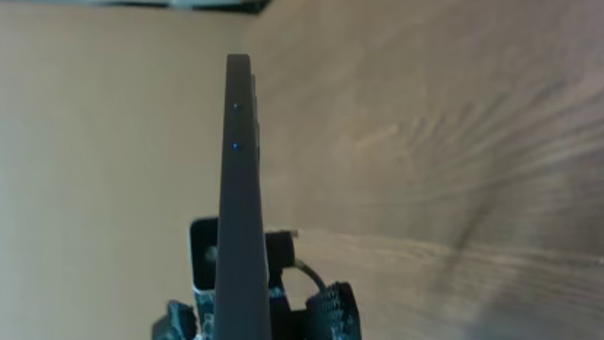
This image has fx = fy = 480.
**Find which of the surface at column 146, row 245 and the surface at column 546, row 88 lies farther from the camera.**
The surface at column 146, row 245.

**Is the surface at column 387, row 13 in front of the surface at column 492, row 238, as seen from the camera? (yes/no)**
No.

**How much distance separates the camera from the surface at column 169, row 196 in millimetres?**
901mm.

**Estimate how far from the lens the surface at column 248, row 43 is. (Unit: millimetres)**
881mm.

**In the actual world, the surface at column 169, row 196 is how far from the surface at column 248, row 43 in millimetres?**
326mm.

**Quick one: depth of the surface at column 409, row 331 in millimetres?**
509mm.

